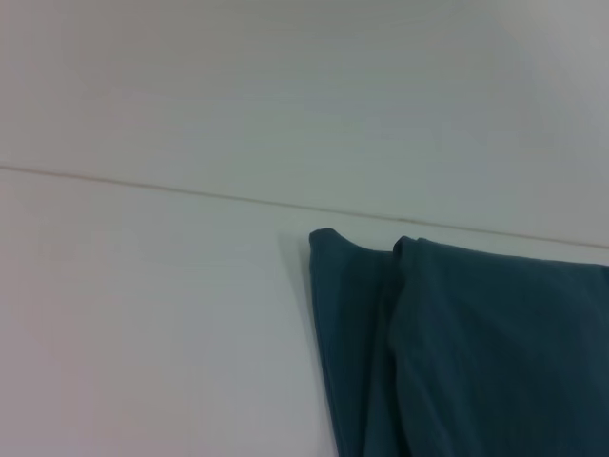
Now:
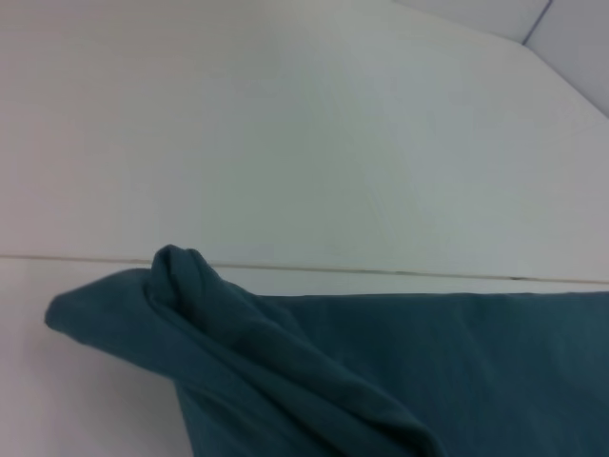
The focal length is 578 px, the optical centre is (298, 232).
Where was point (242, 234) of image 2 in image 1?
[496, 203]
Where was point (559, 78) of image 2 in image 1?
out of view
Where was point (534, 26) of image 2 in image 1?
out of view
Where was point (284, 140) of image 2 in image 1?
[522, 116]
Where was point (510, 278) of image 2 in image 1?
out of view
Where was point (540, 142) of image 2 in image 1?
out of view
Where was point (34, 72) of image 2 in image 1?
[293, 51]
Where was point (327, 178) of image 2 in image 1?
[572, 154]
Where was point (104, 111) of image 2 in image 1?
[355, 86]
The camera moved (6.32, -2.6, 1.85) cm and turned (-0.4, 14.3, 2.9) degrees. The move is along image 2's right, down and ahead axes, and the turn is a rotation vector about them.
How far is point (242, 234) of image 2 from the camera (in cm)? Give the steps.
Match in image 1: (496, 203)
Lens distortion: small
With the camera's turn undone = (496, 203) rotated by (0.4, -14.3, -2.9) degrees = (343, 195)
Disparity in x = 343 - 242 = 101 px
Pixels from centre = 343 - 298 = 45 px
Depth = (focal length * move right - pixels from centre * move ahead) / disparity = (578 * 6.32 - 45 * 1.85) / 101 = (3652.96 - 83.25) / 101 = 3569.71 / 101 = 35.3 cm
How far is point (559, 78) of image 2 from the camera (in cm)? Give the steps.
Match in image 1: out of view, so can't triangulate
Estimated depth ~ 97.0 cm
